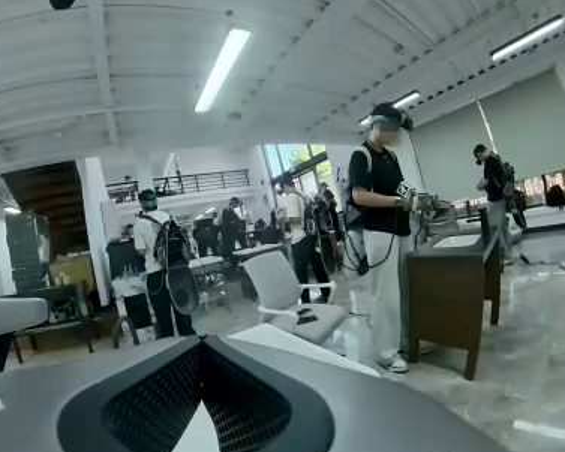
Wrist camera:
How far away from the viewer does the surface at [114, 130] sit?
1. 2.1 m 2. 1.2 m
1

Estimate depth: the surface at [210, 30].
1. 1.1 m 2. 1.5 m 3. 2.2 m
2

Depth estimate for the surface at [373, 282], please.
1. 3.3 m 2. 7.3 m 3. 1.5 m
3

